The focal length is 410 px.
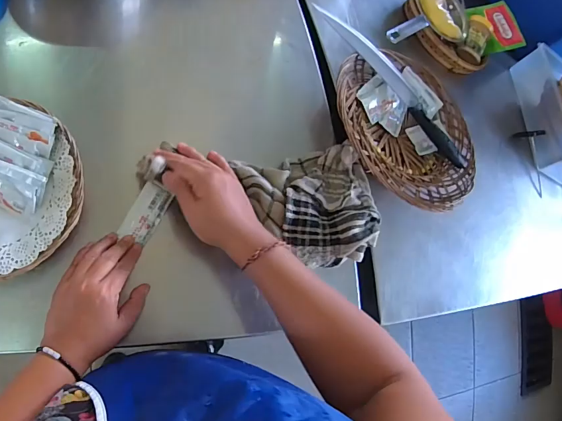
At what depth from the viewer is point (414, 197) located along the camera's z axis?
544mm

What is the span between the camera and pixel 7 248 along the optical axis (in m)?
0.360

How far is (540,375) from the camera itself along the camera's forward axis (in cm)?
190.3

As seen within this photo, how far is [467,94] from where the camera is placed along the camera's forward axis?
87.2 centimetres

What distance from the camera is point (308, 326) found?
368 millimetres

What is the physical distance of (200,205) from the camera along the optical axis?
41.0 cm

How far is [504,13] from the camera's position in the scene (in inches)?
29.41

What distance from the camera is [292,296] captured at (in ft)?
1.247

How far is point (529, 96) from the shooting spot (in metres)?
0.829
